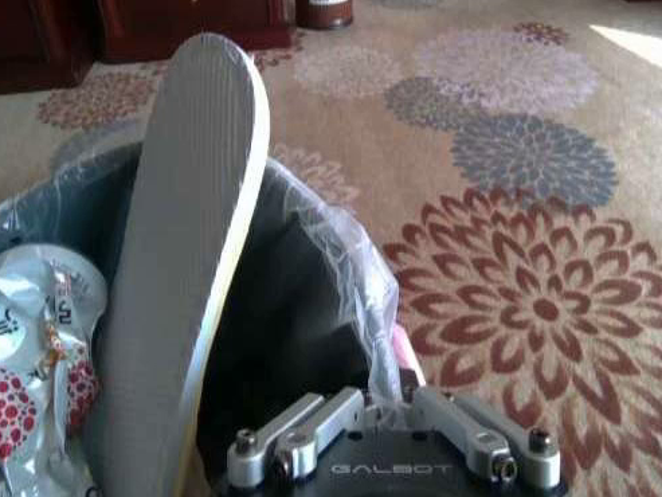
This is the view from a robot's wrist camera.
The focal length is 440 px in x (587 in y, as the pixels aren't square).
The estimated depth of point (654, 12) from the camera is 168.4 centimetres.
Depth-wise, of point (62, 345) and point (603, 446), the nearer is point (62, 345).
When point (59, 73) and point (18, 375) are compared by camera distance, the farther is point (59, 73).
The camera sees point (223, 184) at a depth of 17.6 centimetres.
The distance between the lens and point (590, 139) is 104.3 centimetres.
